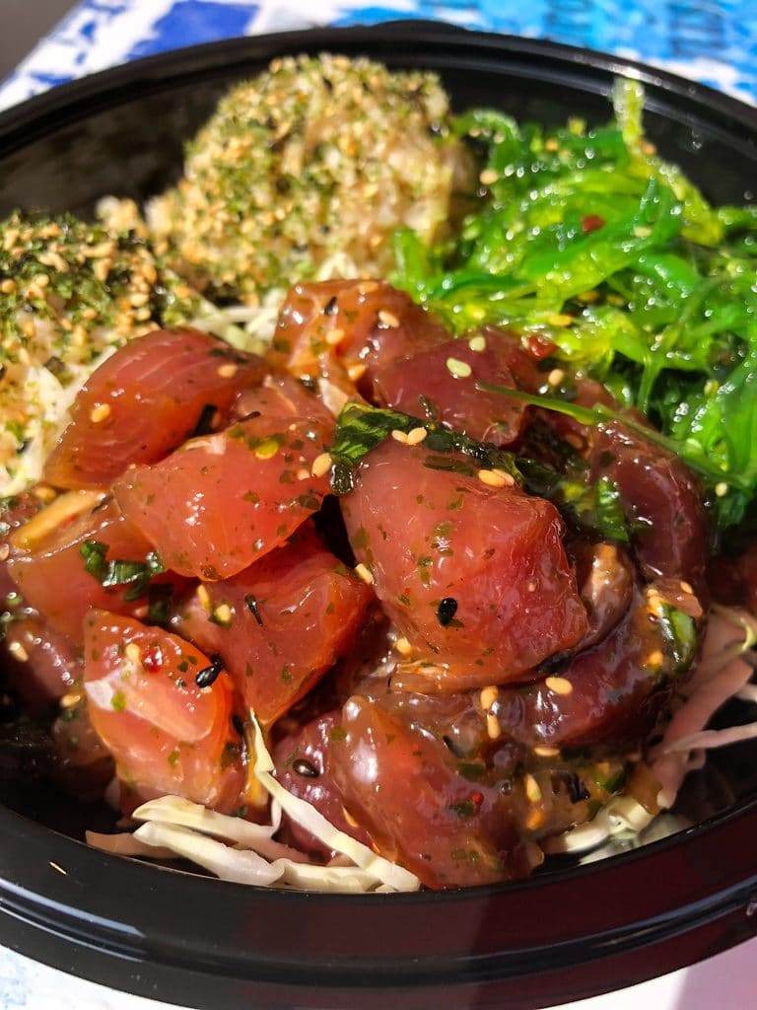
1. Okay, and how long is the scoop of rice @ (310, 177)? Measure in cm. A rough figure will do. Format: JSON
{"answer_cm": 6}
